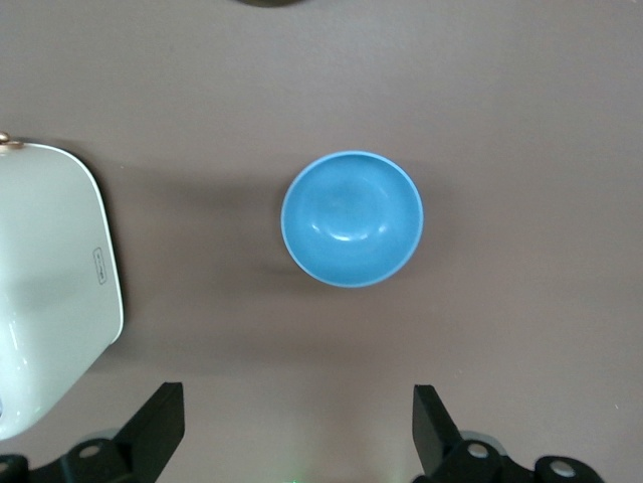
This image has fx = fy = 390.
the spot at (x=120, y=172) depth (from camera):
402 mm
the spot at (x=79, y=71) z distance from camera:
368 mm
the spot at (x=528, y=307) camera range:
469 mm
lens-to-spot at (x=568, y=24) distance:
365 mm
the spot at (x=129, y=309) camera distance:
458 mm
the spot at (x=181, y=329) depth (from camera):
468 mm
